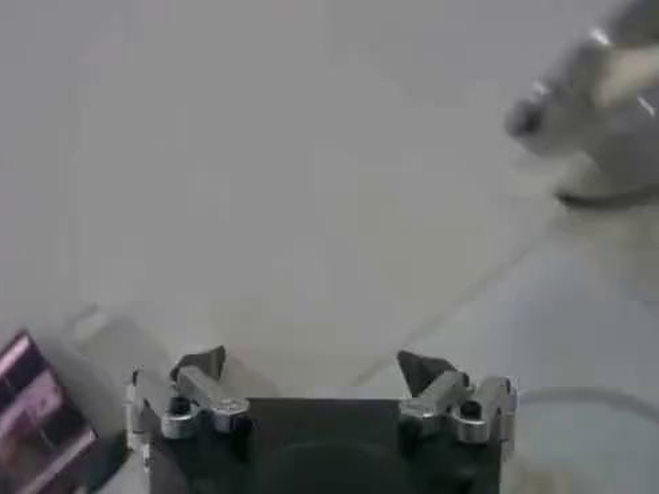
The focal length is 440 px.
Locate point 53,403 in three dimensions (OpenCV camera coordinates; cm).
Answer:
(-48.9, 27.7, 73.8)

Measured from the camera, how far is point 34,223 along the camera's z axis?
72.4 centimetres

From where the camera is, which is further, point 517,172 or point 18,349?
point 18,349

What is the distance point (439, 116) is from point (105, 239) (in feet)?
1.896

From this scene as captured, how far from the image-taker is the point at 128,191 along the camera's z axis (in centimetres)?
70.9

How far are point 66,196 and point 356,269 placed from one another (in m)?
0.504

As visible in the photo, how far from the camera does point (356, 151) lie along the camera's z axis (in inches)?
27.01

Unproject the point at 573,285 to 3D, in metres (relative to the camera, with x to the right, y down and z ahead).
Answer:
(0.290, 0.046, 0.554)

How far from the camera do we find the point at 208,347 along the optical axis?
29.91 inches

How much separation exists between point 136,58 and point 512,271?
0.662 m

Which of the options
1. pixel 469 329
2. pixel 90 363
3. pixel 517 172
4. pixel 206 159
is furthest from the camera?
pixel 90 363

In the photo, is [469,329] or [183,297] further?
[183,297]

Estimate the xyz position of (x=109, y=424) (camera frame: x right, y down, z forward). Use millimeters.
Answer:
(-416, 336, 798)

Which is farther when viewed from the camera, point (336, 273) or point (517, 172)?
point (336, 273)

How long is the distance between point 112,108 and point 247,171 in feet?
0.797

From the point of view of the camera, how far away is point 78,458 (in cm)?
73.5

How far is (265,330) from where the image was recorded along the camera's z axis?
750 mm

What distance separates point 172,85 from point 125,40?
99mm

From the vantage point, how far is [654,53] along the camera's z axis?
1.323 feet

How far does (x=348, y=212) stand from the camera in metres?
0.706

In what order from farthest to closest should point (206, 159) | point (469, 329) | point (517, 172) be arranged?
1. point (206, 159)
2. point (469, 329)
3. point (517, 172)

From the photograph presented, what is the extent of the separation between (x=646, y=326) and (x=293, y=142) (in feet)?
1.611

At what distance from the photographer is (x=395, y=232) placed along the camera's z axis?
27.92 inches
